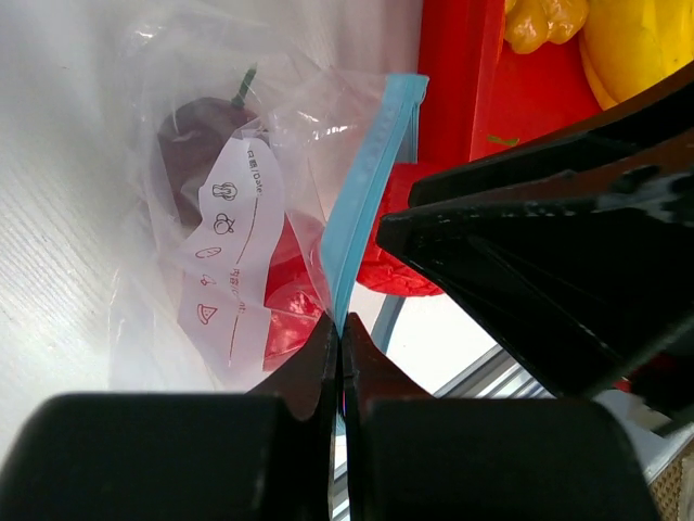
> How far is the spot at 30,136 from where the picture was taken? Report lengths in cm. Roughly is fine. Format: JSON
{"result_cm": 20}
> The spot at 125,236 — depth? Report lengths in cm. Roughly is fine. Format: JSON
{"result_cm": 23}
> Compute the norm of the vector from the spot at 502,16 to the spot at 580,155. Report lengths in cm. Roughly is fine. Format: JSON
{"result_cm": 13}
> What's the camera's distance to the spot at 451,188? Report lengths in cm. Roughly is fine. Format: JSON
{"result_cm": 15}
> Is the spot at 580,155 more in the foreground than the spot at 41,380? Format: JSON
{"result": true}
